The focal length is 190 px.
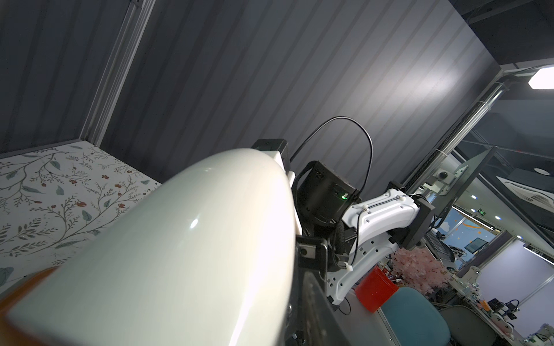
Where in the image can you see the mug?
(179,254)

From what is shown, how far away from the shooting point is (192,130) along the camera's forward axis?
2.130ft

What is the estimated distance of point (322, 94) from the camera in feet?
2.07

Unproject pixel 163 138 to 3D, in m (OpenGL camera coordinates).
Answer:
(-0.384, 0.109, -0.653)

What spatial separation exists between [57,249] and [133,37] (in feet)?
1.73

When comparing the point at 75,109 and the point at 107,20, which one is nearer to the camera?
the point at 107,20

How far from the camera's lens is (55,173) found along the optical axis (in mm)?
453

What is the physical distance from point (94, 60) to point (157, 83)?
14.4cm

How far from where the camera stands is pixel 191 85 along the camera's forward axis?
0.61m

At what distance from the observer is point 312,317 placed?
0.222 ft

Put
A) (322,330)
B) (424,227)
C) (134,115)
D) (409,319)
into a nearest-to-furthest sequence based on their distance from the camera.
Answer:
(322,330)
(424,227)
(134,115)
(409,319)

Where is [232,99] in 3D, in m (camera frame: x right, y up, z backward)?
(-0.144, 0.219, -0.624)

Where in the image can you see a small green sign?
(482, 212)

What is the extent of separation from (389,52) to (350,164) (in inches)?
13.77

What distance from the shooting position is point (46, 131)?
1.656ft

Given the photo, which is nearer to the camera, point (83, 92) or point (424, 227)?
point (424, 227)

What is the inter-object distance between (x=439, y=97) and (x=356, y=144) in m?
0.30

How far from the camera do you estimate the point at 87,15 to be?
43.9cm

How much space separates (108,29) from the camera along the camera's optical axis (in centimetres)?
49.9
